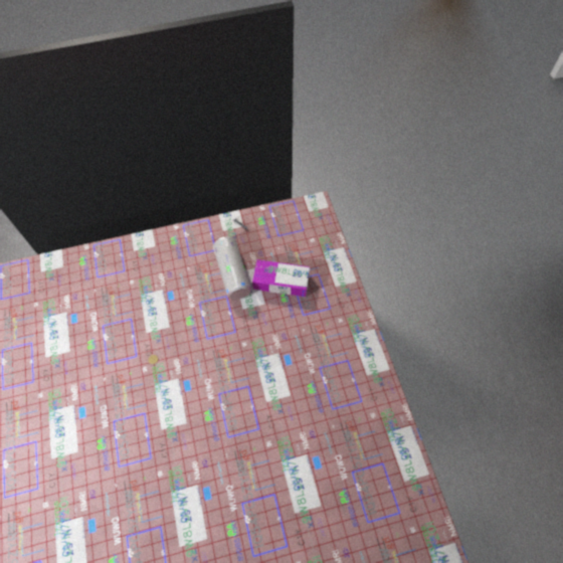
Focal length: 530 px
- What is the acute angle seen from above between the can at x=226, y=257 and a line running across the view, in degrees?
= 73
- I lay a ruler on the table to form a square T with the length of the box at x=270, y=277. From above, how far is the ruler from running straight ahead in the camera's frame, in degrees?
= 9
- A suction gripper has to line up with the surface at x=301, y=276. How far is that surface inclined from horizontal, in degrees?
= 0
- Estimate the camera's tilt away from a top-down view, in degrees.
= 28
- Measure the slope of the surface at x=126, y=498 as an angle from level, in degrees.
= 0
